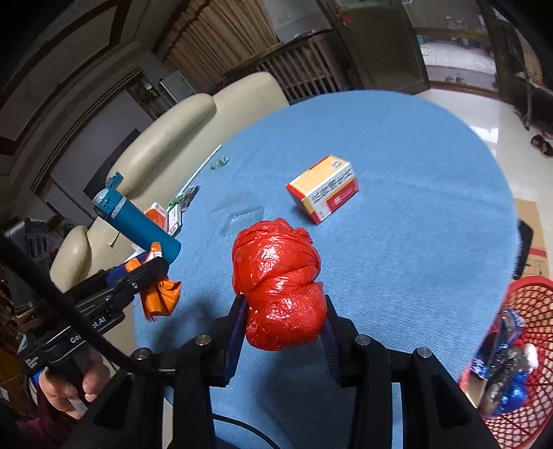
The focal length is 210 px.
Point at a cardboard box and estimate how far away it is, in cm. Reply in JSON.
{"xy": [323, 187], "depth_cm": 25.1}
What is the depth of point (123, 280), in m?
0.13
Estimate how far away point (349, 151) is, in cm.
33.9
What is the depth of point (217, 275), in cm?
32.0
